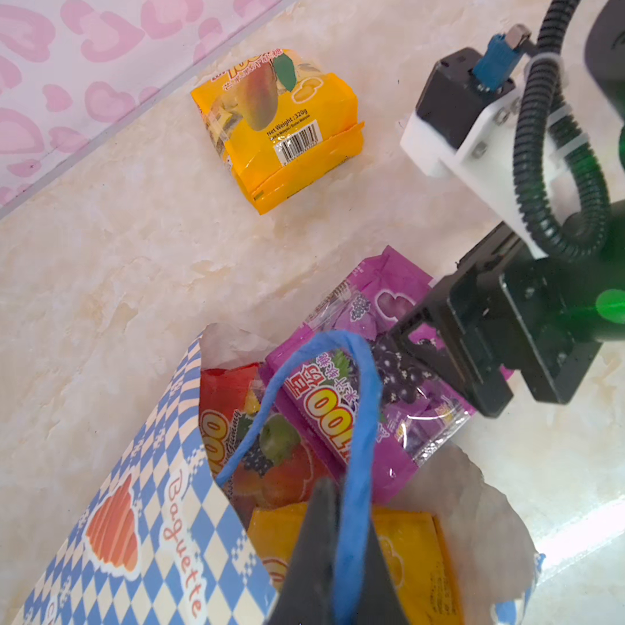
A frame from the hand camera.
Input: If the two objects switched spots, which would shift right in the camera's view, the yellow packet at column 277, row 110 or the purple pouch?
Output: the yellow packet
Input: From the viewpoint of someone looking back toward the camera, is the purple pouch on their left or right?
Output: left
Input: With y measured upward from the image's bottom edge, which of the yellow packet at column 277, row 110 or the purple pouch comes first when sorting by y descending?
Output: the yellow packet
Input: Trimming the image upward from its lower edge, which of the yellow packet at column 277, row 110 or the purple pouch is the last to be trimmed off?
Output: the yellow packet
